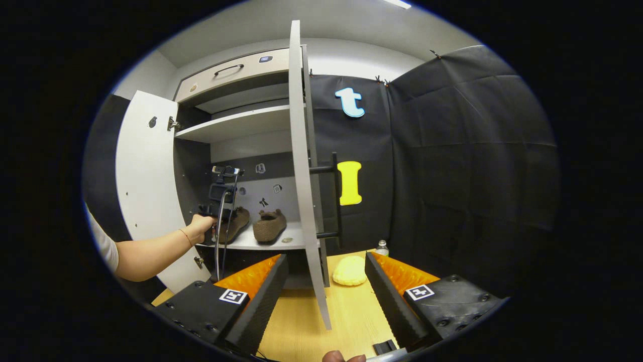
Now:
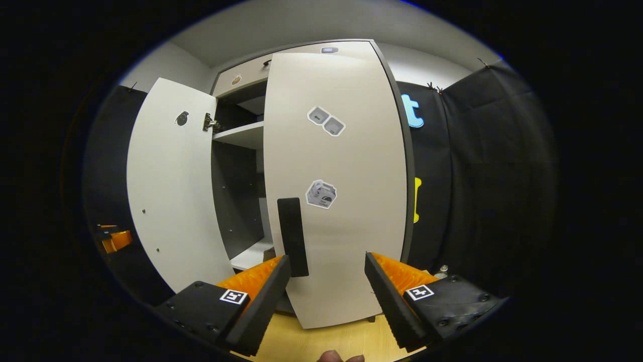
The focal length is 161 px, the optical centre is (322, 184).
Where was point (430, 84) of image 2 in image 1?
[377, 77]
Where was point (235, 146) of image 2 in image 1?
[192, 141]
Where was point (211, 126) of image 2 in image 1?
[173, 127]
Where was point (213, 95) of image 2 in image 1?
[176, 101]
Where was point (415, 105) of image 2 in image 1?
[357, 97]
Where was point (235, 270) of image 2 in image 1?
[197, 247]
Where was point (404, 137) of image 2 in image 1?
[309, 125]
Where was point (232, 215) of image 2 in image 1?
[192, 199]
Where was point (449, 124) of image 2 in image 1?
[392, 113]
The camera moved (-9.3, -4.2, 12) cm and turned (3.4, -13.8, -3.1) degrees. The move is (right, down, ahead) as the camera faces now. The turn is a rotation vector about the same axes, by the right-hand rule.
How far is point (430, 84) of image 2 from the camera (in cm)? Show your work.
In image 1: (377, 77)
Lens distortion: too large to triangulate
Depth by eye ~ 82.5 cm
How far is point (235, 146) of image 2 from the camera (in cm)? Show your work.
In image 1: (192, 141)
Lens distortion: too large to triangulate
Depth by eye ~ 49.4 cm
